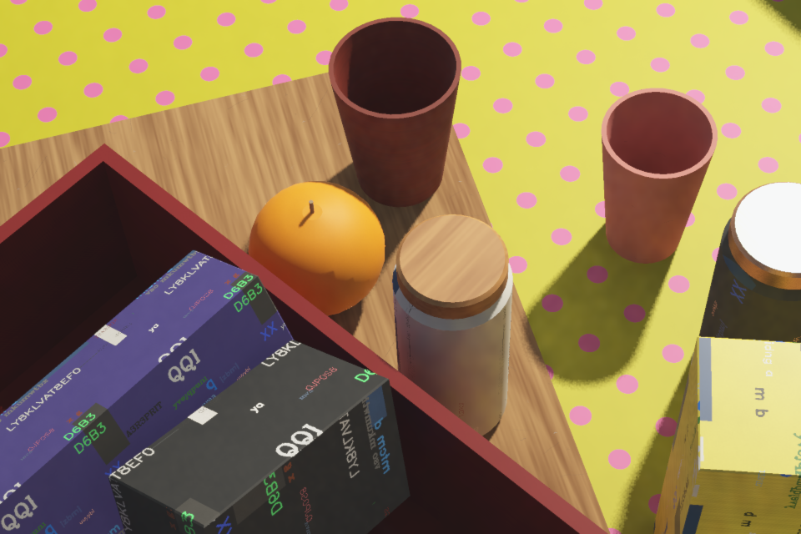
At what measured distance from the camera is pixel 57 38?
44.76 inches

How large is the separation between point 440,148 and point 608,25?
0.19 meters

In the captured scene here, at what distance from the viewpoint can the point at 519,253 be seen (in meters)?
1.02

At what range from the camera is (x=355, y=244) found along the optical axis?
0.95m

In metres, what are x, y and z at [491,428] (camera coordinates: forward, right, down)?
(0.946, 0.053, 0.093)

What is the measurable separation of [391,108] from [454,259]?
0.23m

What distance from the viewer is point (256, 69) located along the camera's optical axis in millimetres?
1115

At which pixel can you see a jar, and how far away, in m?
(455, 315), 0.833 m

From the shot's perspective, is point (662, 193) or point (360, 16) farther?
point (360, 16)

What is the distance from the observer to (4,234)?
0.89 m

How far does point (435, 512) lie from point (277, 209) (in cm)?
19.9

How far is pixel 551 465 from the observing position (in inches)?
36.96

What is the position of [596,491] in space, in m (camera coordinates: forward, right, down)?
(0.931, 0.111, 0.128)

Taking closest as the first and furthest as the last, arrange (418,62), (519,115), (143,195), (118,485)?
(118,485) < (143,195) < (418,62) < (519,115)

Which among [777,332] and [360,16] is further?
[360,16]

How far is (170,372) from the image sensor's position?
0.78 meters

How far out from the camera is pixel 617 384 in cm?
97.0

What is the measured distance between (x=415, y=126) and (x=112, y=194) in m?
0.18
